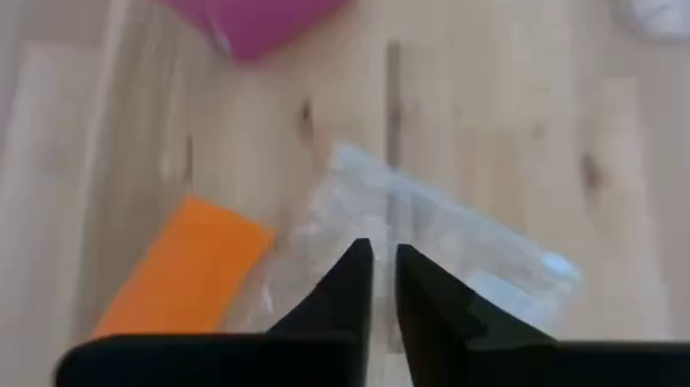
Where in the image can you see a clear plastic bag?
(440, 249)

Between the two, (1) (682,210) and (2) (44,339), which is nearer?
(2) (44,339)

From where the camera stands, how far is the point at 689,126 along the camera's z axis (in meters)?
0.247

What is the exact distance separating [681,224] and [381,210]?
0.640 ft

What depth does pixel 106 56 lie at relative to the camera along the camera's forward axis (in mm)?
227

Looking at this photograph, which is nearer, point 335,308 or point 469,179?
point 335,308

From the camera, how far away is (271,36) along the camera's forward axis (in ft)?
0.719

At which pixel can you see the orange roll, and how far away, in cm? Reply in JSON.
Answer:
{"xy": [182, 284], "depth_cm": 17.1}

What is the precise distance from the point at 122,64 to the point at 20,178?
0.282 ft

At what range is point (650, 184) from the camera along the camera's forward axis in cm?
23.7

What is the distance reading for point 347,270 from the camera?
3.28 inches

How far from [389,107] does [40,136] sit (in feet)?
0.674

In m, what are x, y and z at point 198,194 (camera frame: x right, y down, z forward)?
(-0.084, 0.000, 0.215)

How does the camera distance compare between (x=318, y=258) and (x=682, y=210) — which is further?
(x=682, y=210)

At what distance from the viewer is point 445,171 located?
0.229 metres

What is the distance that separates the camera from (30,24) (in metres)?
0.227

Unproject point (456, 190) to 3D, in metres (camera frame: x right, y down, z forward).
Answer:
(0.069, -0.002, 0.227)

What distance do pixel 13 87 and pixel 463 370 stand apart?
28.2cm

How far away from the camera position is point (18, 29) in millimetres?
226
